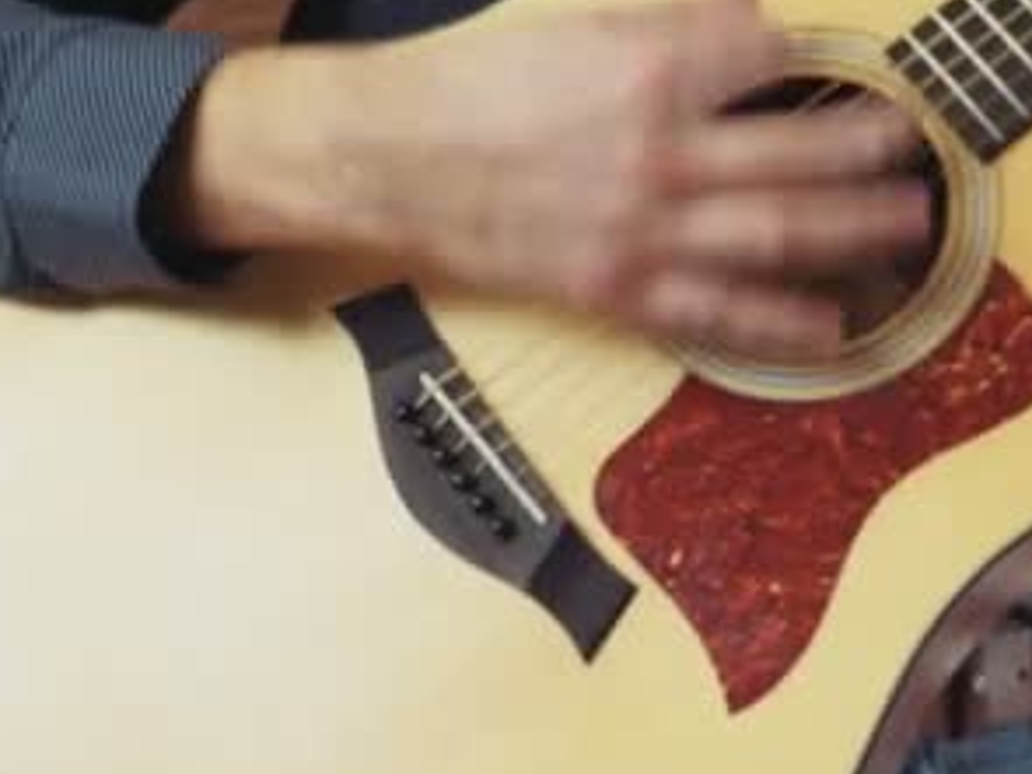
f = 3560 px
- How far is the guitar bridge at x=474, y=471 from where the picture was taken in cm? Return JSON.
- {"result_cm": 137}
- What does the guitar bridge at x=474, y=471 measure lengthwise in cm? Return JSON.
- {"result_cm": 16}
